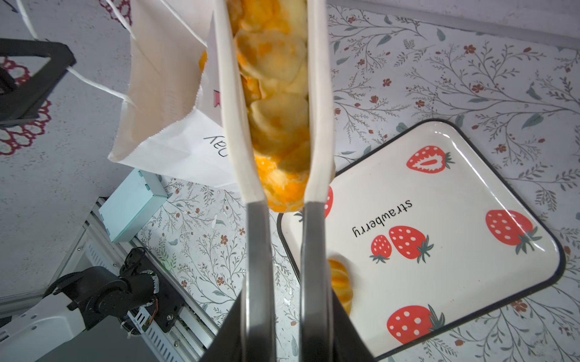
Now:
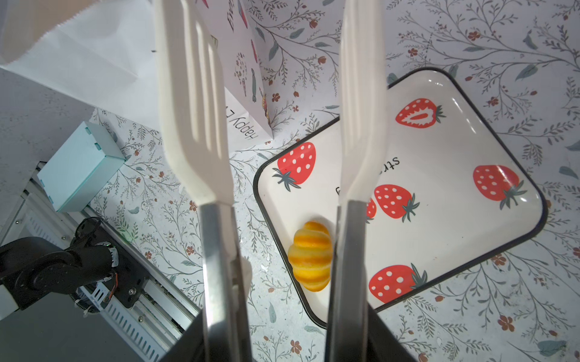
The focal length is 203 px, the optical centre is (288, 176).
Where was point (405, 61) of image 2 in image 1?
[413, 111]
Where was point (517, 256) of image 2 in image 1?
[538, 303]
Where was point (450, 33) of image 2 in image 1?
[455, 86]
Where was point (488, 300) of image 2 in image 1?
[511, 348]
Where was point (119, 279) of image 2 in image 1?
[159, 305]
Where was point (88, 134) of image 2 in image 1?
[140, 176]
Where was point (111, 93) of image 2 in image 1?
[175, 165]
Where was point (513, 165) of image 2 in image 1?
[525, 211]
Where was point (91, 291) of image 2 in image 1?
[134, 315]
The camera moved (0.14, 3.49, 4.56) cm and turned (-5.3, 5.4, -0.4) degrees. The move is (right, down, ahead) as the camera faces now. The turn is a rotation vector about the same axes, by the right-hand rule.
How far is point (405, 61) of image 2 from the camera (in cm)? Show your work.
In image 1: (413, 111)
Lens distortion: small, but non-square pixels can throw off triangulation
Depth ≈ 34.1 cm
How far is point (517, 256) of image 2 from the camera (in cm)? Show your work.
In image 1: (538, 303)
Lens distortion: small, but non-square pixels can throw off triangulation
Depth ≈ 27.5 cm
